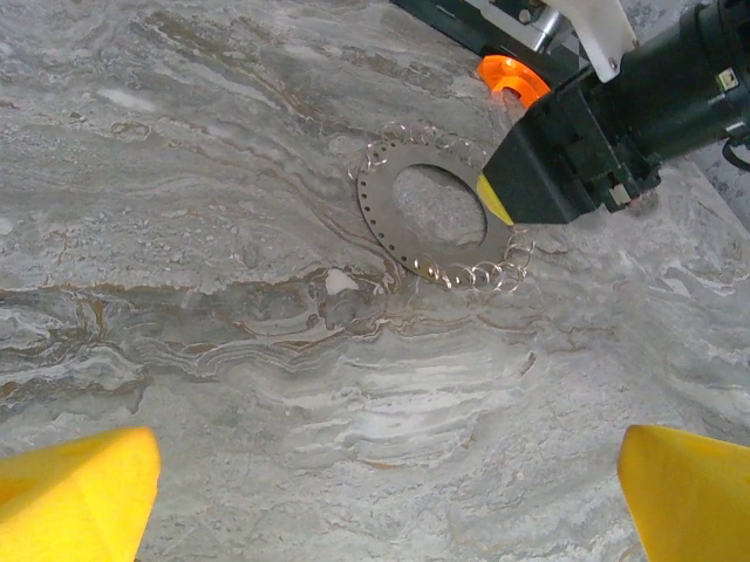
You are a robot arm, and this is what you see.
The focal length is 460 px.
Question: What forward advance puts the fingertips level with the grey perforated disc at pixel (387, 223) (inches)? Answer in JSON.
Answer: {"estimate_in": 10}

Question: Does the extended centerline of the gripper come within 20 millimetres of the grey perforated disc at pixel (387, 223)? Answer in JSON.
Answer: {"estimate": false}

